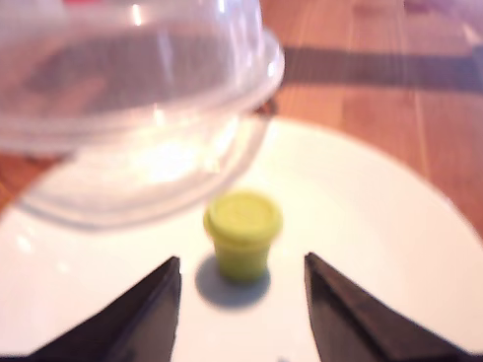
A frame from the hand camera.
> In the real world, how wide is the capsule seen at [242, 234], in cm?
2.6 centimeters
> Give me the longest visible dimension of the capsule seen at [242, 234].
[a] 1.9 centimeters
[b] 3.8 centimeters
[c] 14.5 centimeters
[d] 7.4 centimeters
b
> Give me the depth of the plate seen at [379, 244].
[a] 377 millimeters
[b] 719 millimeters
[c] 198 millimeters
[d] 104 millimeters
c
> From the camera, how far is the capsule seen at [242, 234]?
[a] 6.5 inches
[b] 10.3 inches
a
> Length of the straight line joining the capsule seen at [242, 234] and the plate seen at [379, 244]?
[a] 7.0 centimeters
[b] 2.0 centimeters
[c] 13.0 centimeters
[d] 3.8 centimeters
a
